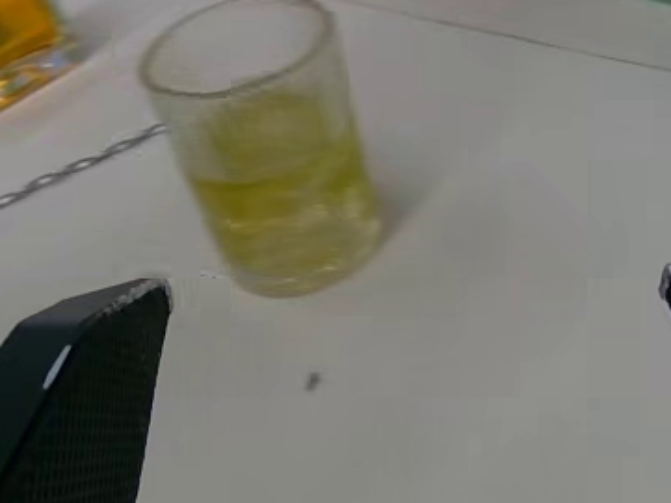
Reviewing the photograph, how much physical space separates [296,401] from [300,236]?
0.194 ft

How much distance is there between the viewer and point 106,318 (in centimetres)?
7.9

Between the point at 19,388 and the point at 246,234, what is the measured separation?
0.204 metres

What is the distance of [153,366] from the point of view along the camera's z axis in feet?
0.320

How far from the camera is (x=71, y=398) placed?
7.0 cm

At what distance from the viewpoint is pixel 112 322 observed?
0.264 ft

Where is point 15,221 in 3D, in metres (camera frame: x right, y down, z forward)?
(-0.156, -0.015, 0.357)

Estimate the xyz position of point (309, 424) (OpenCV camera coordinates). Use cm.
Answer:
(-0.9, 5.7, 24.2)

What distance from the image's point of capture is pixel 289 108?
0.233 m

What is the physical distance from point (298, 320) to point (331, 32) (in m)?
0.106

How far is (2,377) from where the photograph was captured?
6.8cm

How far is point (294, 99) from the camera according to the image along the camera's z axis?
232mm

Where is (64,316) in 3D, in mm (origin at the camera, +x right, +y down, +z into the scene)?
(-28, 7, 77)

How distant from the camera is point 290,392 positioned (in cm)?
25.3

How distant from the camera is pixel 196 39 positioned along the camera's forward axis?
267mm

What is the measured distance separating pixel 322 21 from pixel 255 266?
0.094m

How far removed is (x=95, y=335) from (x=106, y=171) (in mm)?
318
